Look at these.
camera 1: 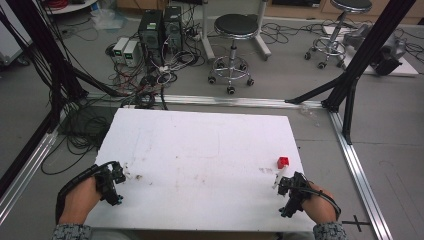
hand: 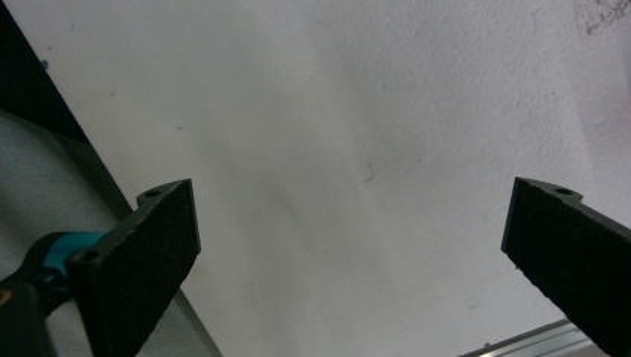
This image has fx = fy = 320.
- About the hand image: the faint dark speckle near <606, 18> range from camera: 127 millimetres
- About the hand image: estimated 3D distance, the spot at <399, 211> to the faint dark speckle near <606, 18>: 111 millimetres
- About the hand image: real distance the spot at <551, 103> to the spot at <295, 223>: 119 millimetres
